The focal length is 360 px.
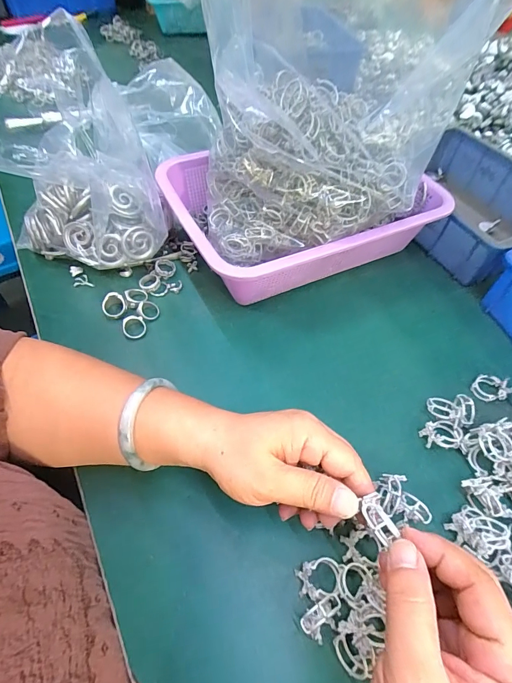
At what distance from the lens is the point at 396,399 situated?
0.347 metres

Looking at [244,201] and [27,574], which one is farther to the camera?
[244,201]

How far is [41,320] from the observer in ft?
1.239

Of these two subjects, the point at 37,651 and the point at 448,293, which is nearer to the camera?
the point at 37,651

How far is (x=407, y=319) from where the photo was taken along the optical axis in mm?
411

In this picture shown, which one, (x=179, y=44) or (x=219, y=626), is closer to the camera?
(x=219, y=626)

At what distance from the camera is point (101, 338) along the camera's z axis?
0.367 m

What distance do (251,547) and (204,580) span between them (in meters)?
0.040

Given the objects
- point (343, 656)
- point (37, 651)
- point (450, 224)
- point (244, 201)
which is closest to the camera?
point (37, 651)

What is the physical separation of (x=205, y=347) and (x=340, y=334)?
0.148m

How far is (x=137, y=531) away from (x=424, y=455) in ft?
0.811

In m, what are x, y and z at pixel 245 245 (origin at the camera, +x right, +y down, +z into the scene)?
(-0.011, -0.098, 0.365)

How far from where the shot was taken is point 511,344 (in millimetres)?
386

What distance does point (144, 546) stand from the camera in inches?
10.49

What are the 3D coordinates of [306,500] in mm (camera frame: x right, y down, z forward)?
(29, 93, 209)

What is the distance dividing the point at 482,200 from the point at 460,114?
0.712 feet

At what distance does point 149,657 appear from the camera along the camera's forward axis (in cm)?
22.9

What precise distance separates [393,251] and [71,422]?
41.0 cm

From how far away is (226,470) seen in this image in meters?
0.221

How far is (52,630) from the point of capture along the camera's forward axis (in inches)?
7.00

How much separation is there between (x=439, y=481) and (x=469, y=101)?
0.681 meters

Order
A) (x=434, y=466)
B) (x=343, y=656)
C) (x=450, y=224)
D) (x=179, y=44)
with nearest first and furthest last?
1. (x=343, y=656)
2. (x=434, y=466)
3. (x=450, y=224)
4. (x=179, y=44)

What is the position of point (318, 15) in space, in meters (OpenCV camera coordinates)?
(0.140, -0.725, 0.793)
